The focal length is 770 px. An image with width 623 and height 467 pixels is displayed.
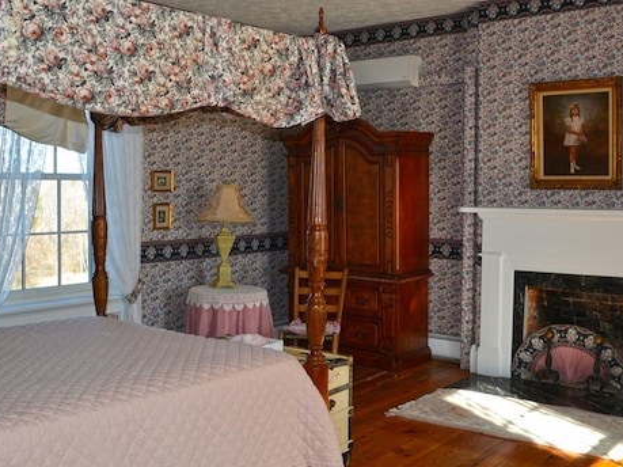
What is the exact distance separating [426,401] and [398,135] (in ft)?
7.19

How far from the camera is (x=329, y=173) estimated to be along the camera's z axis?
685cm

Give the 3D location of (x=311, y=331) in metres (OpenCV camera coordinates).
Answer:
(0.00, 0.47, 3.71)

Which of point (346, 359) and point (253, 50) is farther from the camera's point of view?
point (346, 359)

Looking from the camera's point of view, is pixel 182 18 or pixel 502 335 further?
pixel 502 335

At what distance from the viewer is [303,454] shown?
11.3 feet

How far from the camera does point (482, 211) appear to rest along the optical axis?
623 cm

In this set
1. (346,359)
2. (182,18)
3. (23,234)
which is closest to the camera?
(182,18)

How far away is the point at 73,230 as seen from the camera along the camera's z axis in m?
6.09

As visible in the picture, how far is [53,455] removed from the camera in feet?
8.54

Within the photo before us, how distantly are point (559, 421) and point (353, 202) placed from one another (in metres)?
2.55

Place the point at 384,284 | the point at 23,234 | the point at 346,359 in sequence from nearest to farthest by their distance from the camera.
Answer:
the point at 346,359 → the point at 23,234 → the point at 384,284

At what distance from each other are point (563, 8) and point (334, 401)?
358cm

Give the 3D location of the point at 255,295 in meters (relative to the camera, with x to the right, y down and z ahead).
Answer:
(-0.44, 0.49, 6.18)

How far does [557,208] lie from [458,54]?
164 cm

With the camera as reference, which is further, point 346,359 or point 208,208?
point 208,208

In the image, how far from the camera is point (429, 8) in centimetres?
631

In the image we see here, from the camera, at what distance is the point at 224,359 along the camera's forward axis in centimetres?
348

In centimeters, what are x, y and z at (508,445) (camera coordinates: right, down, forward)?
(117, 126, 465)

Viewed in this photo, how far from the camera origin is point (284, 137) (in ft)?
23.3

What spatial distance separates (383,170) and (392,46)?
4.18 feet

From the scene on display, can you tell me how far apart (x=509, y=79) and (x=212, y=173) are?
277cm

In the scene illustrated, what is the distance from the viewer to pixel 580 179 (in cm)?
584
